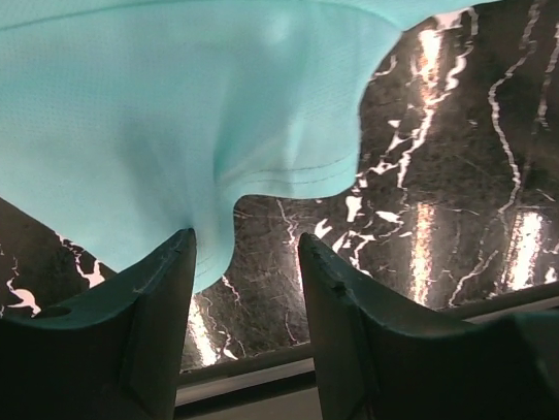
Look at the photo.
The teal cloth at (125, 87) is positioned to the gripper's left.
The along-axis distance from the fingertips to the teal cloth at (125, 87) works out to 3.5 centimeters.
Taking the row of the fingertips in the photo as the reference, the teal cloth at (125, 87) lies above it.
